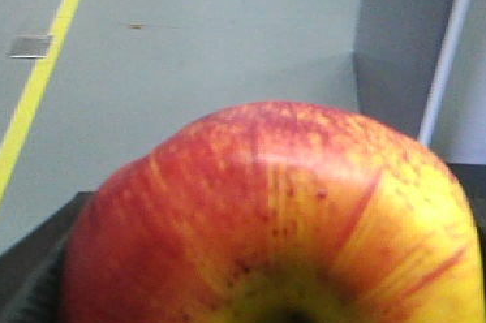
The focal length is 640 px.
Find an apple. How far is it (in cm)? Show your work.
Pixel: (282, 263)
Edge pixels: (65, 257), (480, 257)
Apparent span = 480 − 65 = 415 px
Physical span ≈ 5.9 cm
Depth = focal length × physical span / apparent span = 640 × 5.9 / 415 = 9.1 cm
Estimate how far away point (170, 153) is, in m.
0.094
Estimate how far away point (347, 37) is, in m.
2.164
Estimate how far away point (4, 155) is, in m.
1.729
